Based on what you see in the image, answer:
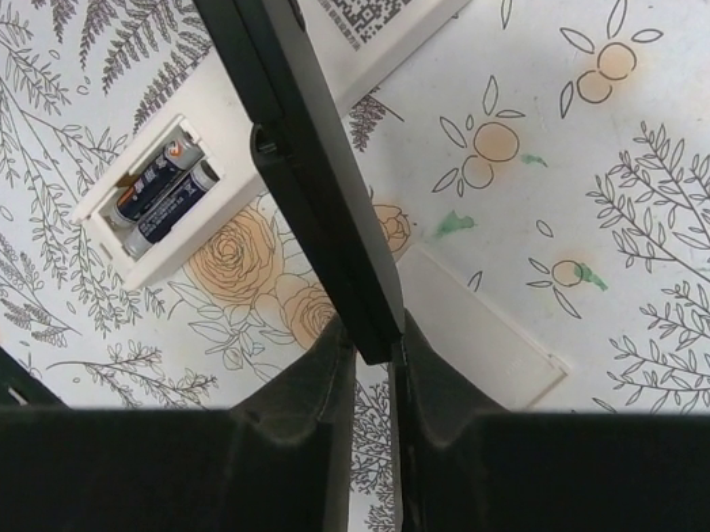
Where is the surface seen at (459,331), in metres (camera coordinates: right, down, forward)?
(0.033, 0.021, 0.168)

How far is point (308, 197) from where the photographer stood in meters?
0.091

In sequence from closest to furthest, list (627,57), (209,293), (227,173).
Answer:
(627,57), (227,173), (209,293)

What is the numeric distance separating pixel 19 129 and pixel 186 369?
0.114 metres

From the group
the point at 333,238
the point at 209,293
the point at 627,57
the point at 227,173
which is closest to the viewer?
the point at 333,238

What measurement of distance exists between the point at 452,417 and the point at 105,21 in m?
0.182

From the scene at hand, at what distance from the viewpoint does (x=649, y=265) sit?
0.143 metres

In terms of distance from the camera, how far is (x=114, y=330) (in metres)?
0.220

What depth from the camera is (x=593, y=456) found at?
1.28 inches

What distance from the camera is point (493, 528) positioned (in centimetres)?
3.7

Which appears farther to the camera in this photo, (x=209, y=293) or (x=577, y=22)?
(x=209, y=293)

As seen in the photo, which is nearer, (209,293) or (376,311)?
(376,311)

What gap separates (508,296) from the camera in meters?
0.160

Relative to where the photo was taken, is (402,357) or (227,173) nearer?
(402,357)

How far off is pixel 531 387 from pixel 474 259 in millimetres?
44

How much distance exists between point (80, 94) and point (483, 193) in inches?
5.89

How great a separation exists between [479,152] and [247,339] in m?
0.106

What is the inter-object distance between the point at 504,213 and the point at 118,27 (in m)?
0.144

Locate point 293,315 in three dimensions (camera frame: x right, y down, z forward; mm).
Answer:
(-21, 17, 188)

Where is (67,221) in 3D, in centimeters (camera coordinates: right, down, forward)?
(-11.4, -1.8, 21.4)

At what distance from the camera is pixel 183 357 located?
21.1cm

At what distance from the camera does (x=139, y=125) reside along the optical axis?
0.191m

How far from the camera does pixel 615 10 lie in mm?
130
